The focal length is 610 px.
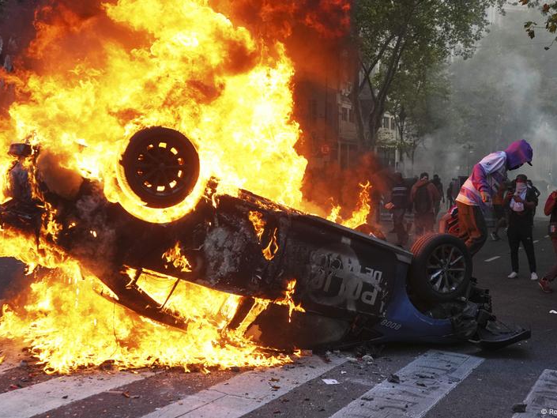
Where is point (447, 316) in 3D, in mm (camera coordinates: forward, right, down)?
(6326, 1764, 1121)

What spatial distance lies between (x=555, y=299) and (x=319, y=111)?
15.9 m

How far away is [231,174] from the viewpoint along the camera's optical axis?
5.78 meters

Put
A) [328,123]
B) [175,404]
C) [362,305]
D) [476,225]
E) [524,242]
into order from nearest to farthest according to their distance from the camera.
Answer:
[175,404] < [362,305] < [476,225] < [524,242] < [328,123]

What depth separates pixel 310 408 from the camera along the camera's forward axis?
4552 millimetres

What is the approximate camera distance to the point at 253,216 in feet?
17.3

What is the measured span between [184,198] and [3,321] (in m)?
3.16

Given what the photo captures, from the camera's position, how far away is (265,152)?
257 inches

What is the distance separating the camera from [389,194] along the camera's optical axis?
21759 mm

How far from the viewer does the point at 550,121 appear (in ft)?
228

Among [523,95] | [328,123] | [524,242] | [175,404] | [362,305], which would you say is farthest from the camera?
[523,95]

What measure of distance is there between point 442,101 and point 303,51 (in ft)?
111

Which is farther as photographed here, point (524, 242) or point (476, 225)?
point (524, 242)

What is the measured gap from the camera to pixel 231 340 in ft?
18.3

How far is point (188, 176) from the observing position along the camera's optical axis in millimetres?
5043

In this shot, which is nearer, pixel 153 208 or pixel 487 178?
pixel 153 208

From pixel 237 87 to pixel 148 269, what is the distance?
234 centimetres

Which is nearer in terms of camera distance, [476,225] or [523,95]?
[476,225]

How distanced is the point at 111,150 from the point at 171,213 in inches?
27.8

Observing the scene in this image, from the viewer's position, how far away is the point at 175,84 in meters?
5.55

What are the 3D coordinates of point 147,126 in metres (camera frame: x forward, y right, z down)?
(5.14, -1.09, -0.68)

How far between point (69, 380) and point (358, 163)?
72.0 feet

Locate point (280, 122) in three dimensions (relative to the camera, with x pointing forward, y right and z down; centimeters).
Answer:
(686, 2, -96)
